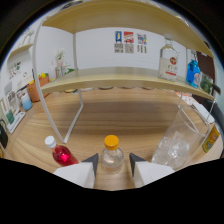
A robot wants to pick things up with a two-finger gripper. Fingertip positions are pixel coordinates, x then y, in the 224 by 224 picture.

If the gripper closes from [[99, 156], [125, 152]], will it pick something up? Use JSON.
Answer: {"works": true}

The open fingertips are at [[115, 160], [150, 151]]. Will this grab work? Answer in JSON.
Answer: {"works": false, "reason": "finger_hits_object"}

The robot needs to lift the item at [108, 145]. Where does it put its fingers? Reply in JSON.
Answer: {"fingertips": [[100, 154], [124, 150]]}

